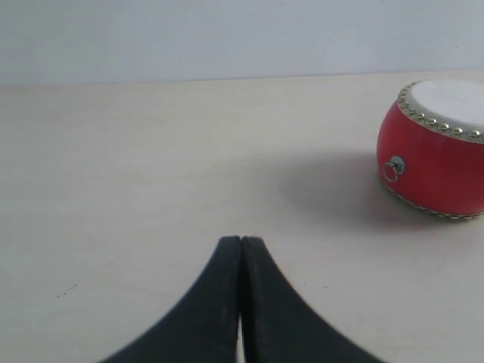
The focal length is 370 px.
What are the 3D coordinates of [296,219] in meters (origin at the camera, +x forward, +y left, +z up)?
(0.366, -0.055, -0.054)

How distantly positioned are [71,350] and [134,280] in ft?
0.21

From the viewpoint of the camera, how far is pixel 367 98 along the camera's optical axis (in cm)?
59.3

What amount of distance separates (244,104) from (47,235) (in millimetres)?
334

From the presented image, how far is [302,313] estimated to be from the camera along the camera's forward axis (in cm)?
7.5

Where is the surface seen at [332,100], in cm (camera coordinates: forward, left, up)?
(58.6, -14.4, 10.0)

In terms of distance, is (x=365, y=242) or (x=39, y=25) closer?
(x=365, y=242)

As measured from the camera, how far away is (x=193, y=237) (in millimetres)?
347

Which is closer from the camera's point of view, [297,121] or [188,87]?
[297,121]

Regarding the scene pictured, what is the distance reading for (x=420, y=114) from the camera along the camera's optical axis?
0.34 metres

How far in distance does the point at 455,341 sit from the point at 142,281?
0.24m

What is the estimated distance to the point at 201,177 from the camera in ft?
1.39

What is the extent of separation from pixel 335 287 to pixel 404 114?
171mm

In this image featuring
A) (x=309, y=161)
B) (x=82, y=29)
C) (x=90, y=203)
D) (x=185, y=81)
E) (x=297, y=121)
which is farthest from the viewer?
(x=185, y=81)

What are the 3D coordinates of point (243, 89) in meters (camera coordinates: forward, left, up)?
(0.622, -0.005, 0.125)

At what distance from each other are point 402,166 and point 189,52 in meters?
0.41

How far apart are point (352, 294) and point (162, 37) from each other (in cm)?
48.6

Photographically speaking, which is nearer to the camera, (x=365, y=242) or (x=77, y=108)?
(x=365, y=242)

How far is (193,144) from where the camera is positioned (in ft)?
1.58

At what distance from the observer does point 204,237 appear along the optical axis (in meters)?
0.35

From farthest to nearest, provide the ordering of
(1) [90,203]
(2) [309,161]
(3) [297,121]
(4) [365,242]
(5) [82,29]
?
(5) [82,29]
(3) [297,121]
(2) [309,161]
(1) [90,203]
(4) [365,242]

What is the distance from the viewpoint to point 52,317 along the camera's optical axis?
0.28 meters

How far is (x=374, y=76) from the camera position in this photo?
66.7cm
